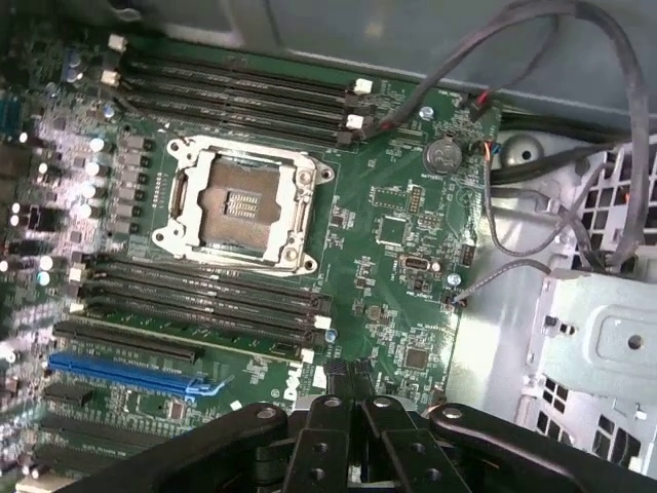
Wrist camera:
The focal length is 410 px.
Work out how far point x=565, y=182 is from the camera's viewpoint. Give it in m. The depth is 0.260 m.
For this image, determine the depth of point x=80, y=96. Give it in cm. It's roughly 24.8 cm from the lens.
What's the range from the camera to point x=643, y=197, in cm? 15.9 cm or so.
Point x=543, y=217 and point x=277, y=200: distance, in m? Best guess: 0.169 m.
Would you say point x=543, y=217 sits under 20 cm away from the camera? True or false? false
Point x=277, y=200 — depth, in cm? That's 24.1 cm.
